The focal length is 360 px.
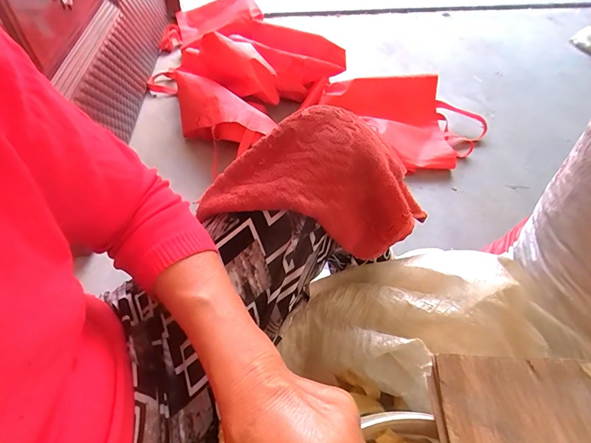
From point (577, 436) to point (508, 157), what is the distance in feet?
3.134

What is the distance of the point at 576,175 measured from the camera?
55.1cm

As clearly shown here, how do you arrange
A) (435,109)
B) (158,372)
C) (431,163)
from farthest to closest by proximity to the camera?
(435,109) → (431,163) → (158,372)

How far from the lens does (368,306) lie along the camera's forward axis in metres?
0.495

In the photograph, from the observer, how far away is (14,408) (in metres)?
0.195

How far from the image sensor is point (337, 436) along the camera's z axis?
21.9 cm

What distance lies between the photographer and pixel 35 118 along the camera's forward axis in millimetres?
220

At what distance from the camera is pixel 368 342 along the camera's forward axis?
0.437 m

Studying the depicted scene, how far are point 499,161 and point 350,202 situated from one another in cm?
90.4

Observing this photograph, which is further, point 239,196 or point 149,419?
point 239,196

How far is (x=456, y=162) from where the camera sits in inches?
41.36

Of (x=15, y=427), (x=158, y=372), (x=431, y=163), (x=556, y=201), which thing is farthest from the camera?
(x=431, y=163)

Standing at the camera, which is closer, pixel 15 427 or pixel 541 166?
pixel 15 427

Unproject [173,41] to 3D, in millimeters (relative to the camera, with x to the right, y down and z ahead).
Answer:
(-503, -745, 1499)

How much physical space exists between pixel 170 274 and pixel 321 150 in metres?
0.195

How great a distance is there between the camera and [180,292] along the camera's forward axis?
282 mm

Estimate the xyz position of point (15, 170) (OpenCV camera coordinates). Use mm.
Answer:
(-157, -29, 204)

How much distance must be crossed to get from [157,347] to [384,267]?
1.055ft

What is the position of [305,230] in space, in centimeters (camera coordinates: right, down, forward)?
(1.0, 0.9, 37.8)

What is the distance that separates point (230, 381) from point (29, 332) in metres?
0.123

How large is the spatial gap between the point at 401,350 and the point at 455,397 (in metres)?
0.112

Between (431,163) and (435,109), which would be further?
(435,109)

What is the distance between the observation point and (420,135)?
1141 mm
